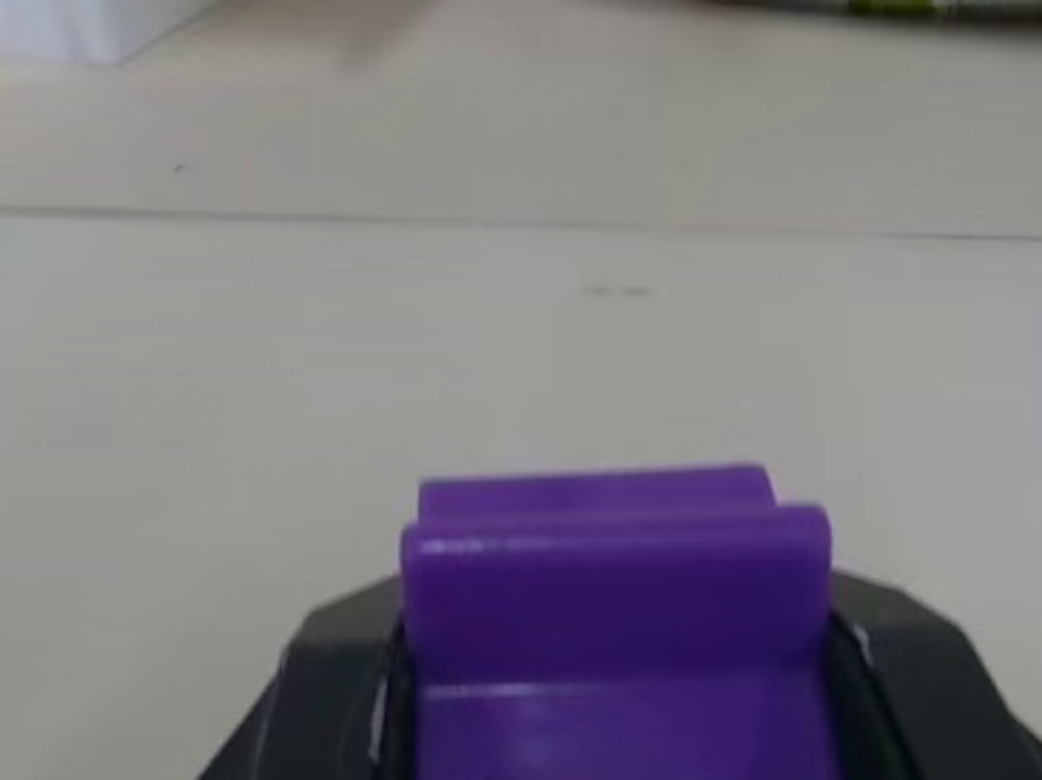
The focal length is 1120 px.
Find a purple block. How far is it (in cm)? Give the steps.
Location: (613, 627)
Edges: (419, 685), (814, 665)
Size in pixels = sqrt((814 - 419)^2 + (685 - 665)^2) = 396 px
Physical size: about 2.8 cm
Distance = focal length * physical size / size in pixels = 1120 * 2.8 / 396 = 7.9 cm
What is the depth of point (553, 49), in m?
0.295
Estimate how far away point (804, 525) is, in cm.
7.6
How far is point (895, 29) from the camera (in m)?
0.302
